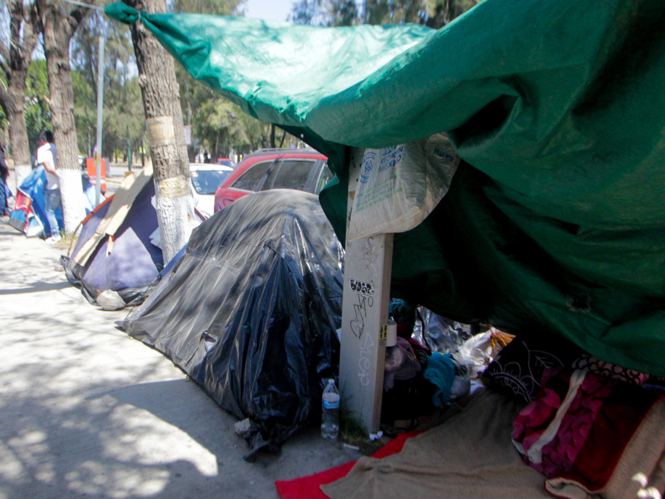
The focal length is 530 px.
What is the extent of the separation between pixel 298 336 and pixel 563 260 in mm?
1705

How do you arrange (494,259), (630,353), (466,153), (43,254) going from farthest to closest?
(43,254) → (494,259) → (630,353) → (466,153)

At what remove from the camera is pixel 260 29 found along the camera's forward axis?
11.5 feet

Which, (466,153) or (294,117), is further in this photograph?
(294,117)

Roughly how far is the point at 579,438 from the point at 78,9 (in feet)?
39.8

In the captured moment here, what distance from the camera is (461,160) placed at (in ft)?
9.04

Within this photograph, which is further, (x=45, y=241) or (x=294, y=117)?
(x=45, y=241)

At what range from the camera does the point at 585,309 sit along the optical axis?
2662 millimetres

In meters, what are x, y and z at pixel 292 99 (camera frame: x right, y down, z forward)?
(-0.22, -0.78, 2.85)

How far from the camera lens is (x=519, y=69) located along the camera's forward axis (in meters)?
1.65

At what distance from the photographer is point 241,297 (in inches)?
155

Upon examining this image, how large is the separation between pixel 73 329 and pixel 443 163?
405 cm

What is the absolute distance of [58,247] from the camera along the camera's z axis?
8906mm

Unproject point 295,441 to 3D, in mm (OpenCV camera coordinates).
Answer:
(-235, 1187, 3166)

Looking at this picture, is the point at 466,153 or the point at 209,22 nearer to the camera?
the point at 466,153

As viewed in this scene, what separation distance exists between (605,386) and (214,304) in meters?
2.81

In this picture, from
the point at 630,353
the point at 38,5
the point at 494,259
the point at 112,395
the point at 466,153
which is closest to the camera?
the point at 466,153

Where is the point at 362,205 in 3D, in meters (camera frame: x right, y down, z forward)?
(0.16, -0.25, 3.14)

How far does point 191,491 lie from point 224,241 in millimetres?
2497

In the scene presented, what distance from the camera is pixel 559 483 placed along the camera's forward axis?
259 centimetres

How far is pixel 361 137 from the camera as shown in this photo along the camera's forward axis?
244cm

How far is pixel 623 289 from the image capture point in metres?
2.51

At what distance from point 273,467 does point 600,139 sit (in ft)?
7.47
